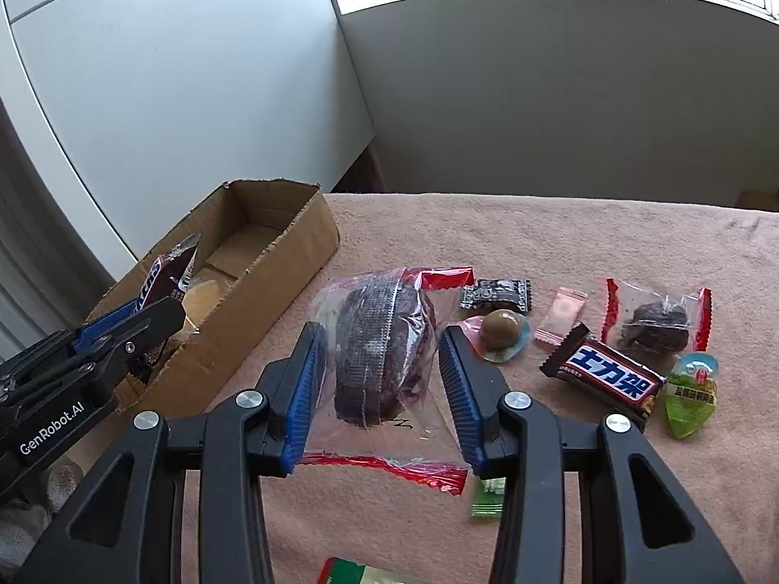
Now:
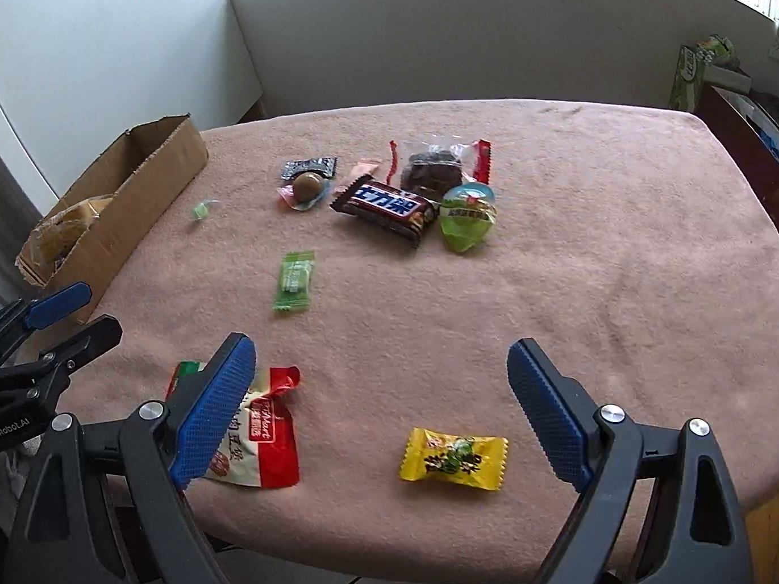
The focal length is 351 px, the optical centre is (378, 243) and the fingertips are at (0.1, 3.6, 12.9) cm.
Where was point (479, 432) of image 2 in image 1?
out of view
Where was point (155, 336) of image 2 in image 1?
[291, 513]
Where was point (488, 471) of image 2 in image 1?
out of view
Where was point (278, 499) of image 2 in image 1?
out of view
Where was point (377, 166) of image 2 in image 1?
[583, 303]
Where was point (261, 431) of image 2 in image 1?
out of view
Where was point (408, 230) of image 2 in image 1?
[638, 417]
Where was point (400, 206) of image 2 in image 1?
[632, 386]
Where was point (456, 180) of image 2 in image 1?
[682, 345]
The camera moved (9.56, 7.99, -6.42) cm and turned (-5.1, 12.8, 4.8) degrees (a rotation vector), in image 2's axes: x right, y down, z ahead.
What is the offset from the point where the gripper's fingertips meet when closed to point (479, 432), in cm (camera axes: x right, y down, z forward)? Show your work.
Same point in image 1: out of view, so can't triangulate
Depth ≈ 15.0 cm
Right of the camera ≈ 5.0 cm
Down from the camera ≈ 9.4 cm
Offset = (right, down, depth) - fingertips = (5.0, 9.4, 15.0) - (0.1, 3.6, 12.9) = (4.9, 5.8, 2.1) cm
If I closed now, would that point be between the fingertips? no
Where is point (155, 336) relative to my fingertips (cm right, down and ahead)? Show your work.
Same point in image 1: (291, 513)
Lens distortion: too large to triangulate
Depth ≈ 22.1 cm
Right of the camera ≈ -17.0 cm
Down from the camera ≈ 7.1 cm
Offset = (right, down, depth) - fingertips = (-17.0, 7.1, 22.1) - (0.1, 3.6, 12.9) = (-17.1, 3.5, 9.2) cm
If I closed now, would that point be between the fingertips? no
